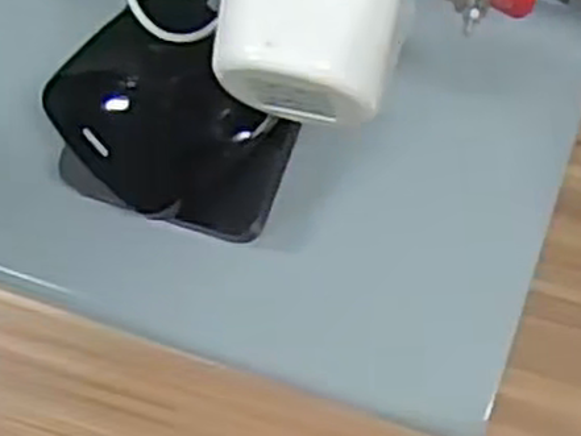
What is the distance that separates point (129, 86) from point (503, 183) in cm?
20.8

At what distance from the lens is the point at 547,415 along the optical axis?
1.751 feet

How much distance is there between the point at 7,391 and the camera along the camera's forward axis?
2.006 feet

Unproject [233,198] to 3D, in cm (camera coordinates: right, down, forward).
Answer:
(-3.0, -1.1, 51.6)

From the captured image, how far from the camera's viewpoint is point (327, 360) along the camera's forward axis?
52.6 centimetres

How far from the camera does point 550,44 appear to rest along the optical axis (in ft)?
1.59

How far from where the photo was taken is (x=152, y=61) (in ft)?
1.75

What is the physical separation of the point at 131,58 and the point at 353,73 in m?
0.21

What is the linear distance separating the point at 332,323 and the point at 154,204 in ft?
0.38

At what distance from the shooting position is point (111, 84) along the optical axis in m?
0.52

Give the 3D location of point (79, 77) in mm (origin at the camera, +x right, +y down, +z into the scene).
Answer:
(-110, -75, 518)

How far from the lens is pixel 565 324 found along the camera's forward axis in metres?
0.54

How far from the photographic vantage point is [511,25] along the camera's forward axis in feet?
1.59

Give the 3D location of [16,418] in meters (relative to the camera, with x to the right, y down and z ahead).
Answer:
(-0.166, 0.122, 0.605)

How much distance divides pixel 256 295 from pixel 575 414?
195 mm

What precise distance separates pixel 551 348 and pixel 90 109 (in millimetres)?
289

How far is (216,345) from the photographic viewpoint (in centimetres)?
55.7

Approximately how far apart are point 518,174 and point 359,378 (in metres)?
0.14
